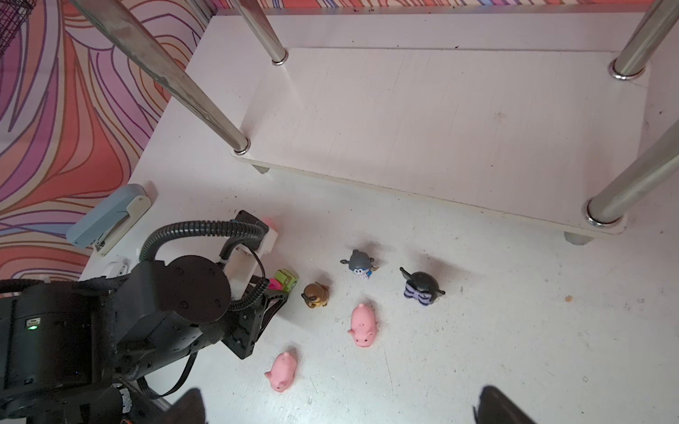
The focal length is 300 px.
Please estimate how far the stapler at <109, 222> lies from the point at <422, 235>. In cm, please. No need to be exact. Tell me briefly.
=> ~57 centimetres
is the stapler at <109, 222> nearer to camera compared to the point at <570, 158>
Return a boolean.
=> false
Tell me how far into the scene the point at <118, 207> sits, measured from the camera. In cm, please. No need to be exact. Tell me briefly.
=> I'd say 57 centimetres.
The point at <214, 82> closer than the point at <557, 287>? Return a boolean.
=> false
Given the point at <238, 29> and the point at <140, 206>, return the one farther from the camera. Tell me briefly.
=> It would be the point at <238, 29>.
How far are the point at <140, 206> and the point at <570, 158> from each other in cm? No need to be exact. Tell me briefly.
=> ~69 centimetres
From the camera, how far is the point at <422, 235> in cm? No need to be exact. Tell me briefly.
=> I'd estimate 42 centimetres.
